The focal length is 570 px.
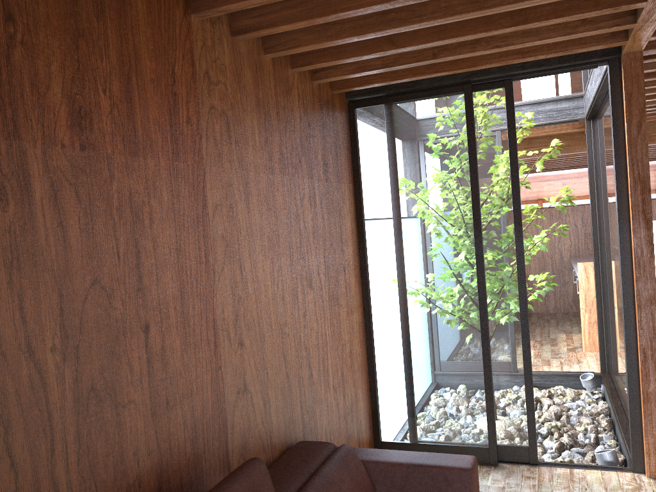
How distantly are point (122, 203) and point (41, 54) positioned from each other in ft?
1.42

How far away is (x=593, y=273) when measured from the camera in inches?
230

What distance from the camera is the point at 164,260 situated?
179cm

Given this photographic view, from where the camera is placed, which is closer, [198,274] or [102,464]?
[102,464]

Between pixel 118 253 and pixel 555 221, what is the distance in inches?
302

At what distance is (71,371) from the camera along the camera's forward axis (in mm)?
1421

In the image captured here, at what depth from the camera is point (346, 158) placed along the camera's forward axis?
11.5 ft

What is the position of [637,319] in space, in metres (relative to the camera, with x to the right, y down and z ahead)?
(1.63, 0.38, 3.08)

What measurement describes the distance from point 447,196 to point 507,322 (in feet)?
2.72

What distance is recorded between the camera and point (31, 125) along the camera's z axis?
1354 millimetres

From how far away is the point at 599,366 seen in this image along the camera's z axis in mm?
5350

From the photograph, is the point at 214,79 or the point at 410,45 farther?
the point at 410,45

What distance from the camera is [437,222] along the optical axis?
3443 mm

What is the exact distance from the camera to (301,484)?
214 centimetres

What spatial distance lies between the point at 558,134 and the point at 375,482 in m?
4.97

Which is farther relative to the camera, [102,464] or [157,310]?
[157,310]

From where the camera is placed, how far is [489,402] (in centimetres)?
339

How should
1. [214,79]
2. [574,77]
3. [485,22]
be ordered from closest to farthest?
1. [214,79]
2. [485,22]
3. [574,77]

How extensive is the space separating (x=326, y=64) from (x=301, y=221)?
30.4 inches

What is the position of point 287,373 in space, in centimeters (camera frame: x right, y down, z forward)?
(-22, 56, 256)

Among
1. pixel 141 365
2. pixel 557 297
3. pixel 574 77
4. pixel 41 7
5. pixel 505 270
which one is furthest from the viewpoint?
pixel 557 297

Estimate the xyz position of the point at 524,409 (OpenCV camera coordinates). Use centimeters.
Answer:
(111, 96, 338)

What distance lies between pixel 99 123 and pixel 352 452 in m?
1.67
